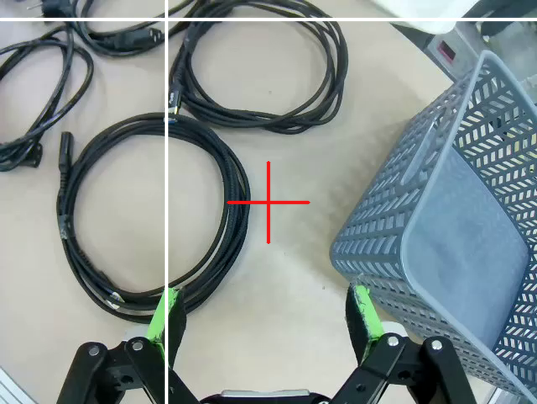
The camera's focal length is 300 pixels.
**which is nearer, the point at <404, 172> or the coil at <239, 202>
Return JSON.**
{"value": "point at <404, 172>"}

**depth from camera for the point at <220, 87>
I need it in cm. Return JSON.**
{"value_cm": 26.6}

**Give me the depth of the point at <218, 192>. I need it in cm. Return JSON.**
{"value_cm": 25.4}

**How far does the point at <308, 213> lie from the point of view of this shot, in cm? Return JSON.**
{"value_cm": 26.6}

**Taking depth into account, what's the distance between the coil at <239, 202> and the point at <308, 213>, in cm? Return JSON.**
{"value_cm": 6.4}

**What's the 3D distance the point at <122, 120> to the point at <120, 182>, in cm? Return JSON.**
{"value_cm": 5.3}

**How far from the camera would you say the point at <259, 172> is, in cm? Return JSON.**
{"value_cm": 26.3}

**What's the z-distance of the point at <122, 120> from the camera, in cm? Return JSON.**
{"value_cm": 23.1}

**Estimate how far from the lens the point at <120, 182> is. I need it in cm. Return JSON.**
{"value_cm": 23.9}

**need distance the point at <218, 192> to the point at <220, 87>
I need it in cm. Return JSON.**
{"value_cm": 10.1}

